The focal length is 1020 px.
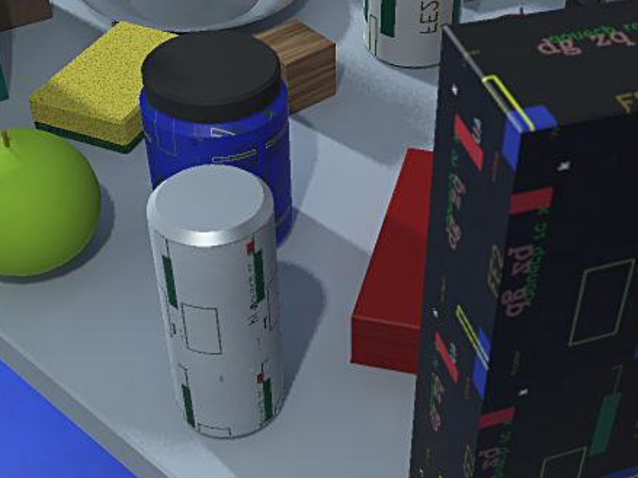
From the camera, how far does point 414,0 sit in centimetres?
71.5

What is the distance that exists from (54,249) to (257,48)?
6.03 inches

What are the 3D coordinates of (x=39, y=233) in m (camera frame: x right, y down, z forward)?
(-0.145, -0.003, 0.555)

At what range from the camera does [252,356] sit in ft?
1.554

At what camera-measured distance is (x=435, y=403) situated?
0.366 m

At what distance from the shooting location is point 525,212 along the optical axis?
264 millimetres

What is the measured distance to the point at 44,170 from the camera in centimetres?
55.5

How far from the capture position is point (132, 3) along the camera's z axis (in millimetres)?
822

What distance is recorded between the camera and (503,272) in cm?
27.7

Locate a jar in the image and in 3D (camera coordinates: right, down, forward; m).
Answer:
[218, 111], at (-0.051, -0.066, 0.528)

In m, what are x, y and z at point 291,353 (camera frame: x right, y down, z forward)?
(-0.014, 0.061, 0.551)

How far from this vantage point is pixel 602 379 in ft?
1.072
